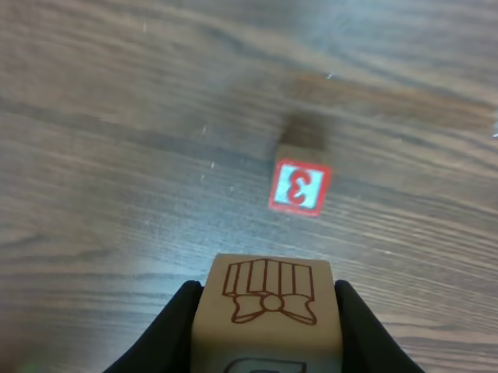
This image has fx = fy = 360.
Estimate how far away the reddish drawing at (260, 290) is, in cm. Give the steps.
Physical span ~ 2.1 cm
Opposite edges: (223, 290), (313, 291)
Span in the image = sqrt((313 - 223)**2 + (291 - 290)**2) = 90 px
Depth = focal length * physical span / span in the image = 360 * 2.1 / 90 = 8.4 cm
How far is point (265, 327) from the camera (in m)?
0.073
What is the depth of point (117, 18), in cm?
19.6
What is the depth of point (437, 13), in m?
0.187
